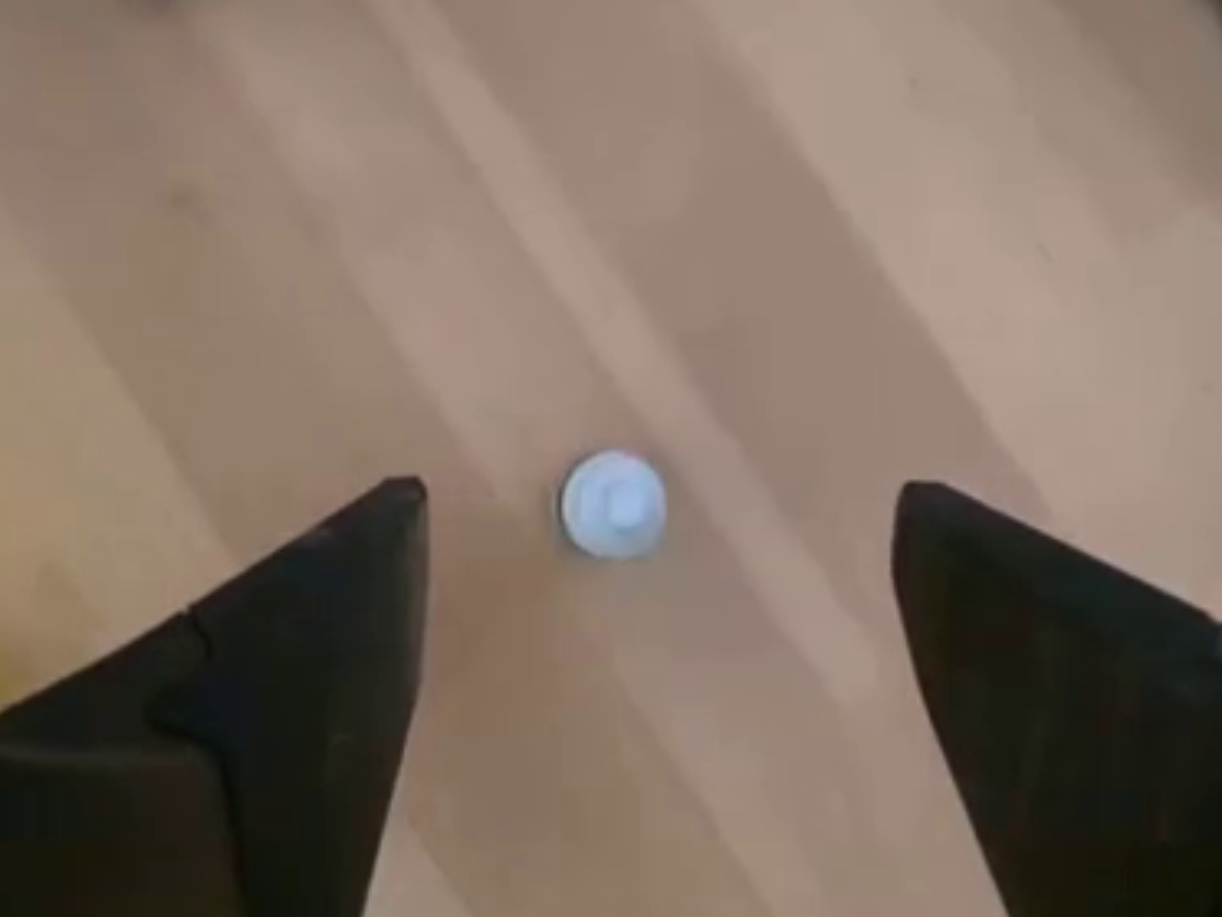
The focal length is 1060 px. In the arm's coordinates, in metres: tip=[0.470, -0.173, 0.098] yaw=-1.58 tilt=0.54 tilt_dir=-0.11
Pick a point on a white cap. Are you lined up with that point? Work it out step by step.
White cap: at (615, 484)
Where the gripper would land: (585, 568)
Gap right in the picture ≈ 0.006 m
Gap up in the picture ≈ 0.015 m
Picture right, in the arm's axes = (cos(yaw), sin(yaw)) = (cos(-1.58), sin(-1.58)) = (-0.009, -1.000)
Picture up, in the arm's axes = (-sin(yaw), cos(yaw)) = (1.000, -0.009)
Move = gap right * picture right + gap up * picture up = 0.006 * (-0.009, -1.000) + 0.015 * (1.000, -0.009) = (0.015, -0.006) m
New position = tip + move = (0.470, -0.173) + (0.015, -0.006) = (0.485, -0.179) m
Length of the move = sqrt(0.015^2 + (-0.006)^2) = 0.016 m
Lined up (within 0.02 m)? 0.016 < 0.02, so yes
